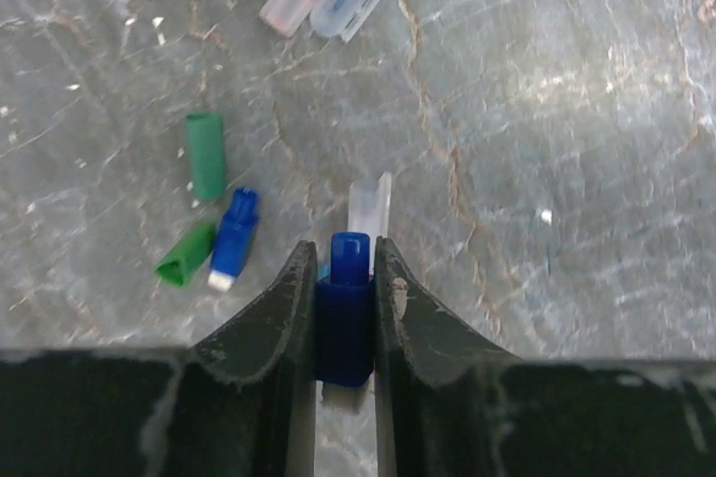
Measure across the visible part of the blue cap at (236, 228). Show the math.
Actual size: about 3.4 cm
Edges: (223, 273), (249, 189)
Size in the image = sqrt((249 - 223)^2 + (273 - 189)^2) = 88 px
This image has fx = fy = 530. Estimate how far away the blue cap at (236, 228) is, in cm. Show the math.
Depth = focal length * actual size / size in the image = 530 * 3.4 / 88 = 20.5 cm
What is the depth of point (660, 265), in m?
0.190
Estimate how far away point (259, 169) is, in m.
0.197
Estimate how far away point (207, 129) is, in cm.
18.6
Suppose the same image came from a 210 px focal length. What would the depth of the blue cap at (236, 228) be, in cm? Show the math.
Depth = focal length * actual size / size in the image = 210 * 3.4 / 88 = 8.1 cm
